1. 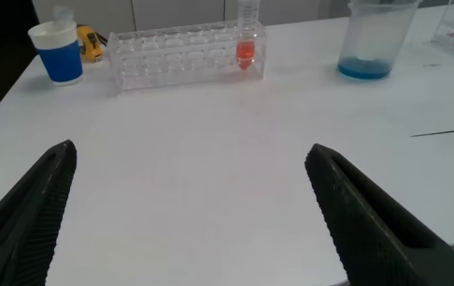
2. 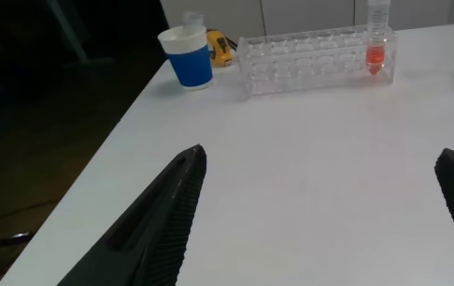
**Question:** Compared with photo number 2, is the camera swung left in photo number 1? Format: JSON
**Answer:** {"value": "no"}

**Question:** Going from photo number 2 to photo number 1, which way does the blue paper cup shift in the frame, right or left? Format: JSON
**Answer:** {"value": "left"}

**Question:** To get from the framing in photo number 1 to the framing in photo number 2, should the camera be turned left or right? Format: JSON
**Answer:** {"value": "left"}

